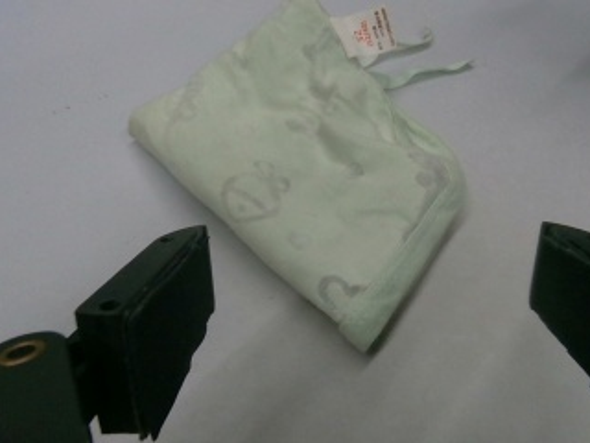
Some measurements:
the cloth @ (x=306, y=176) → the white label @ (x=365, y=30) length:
0.082 m
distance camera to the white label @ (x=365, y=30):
0.183 m
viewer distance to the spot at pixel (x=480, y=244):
0.152 m
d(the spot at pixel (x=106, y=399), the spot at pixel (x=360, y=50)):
0.169 m
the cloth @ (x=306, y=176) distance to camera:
0.154 m
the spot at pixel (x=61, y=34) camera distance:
0.244 m
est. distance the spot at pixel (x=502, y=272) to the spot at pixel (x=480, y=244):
0.013 m
